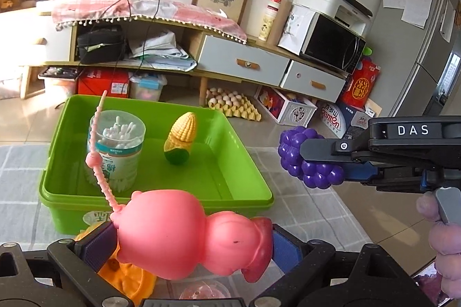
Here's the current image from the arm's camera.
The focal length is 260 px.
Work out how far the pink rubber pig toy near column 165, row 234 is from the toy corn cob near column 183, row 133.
approximately 23.4 cm
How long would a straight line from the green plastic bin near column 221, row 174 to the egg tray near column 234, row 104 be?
approximately 102.7 cm
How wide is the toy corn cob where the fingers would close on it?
approximately 3.5 cm
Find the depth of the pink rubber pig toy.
approximately 12.8 cm
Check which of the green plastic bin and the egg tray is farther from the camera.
the egg tray
